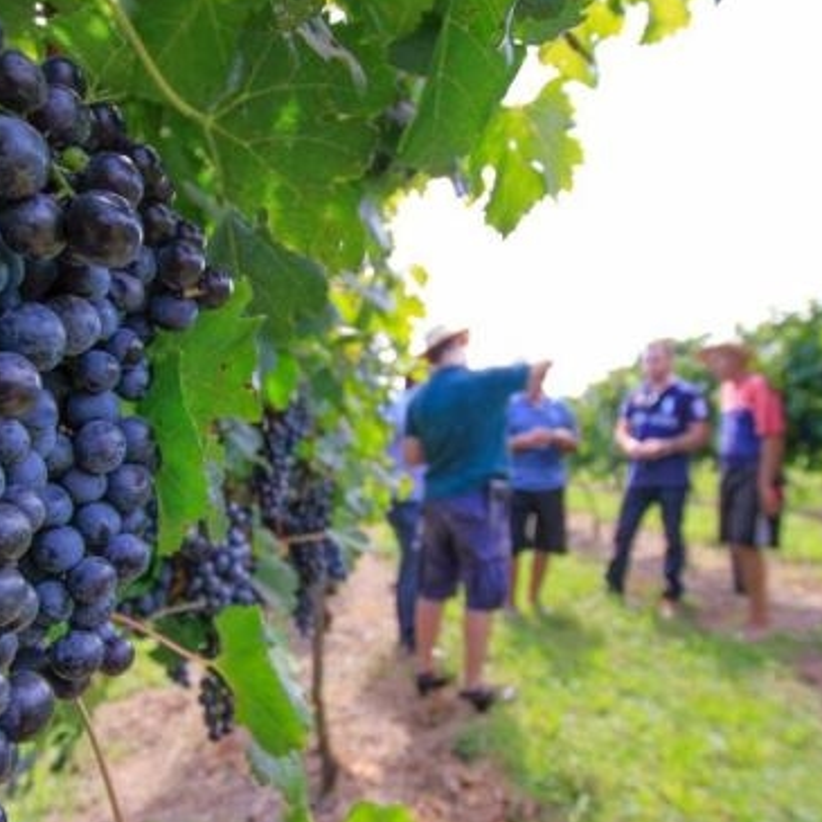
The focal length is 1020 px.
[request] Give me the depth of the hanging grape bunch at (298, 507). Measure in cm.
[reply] 86.3 centimeters
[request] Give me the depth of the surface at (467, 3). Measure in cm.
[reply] 28.6 centimeters
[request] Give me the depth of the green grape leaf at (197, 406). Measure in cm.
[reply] 31.5 centimeters
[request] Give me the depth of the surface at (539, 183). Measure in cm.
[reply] 38.0 centimeters
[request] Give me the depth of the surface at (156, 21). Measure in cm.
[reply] 30.0 centimeters
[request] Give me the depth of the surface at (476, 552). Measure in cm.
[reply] 116.0 centimeters
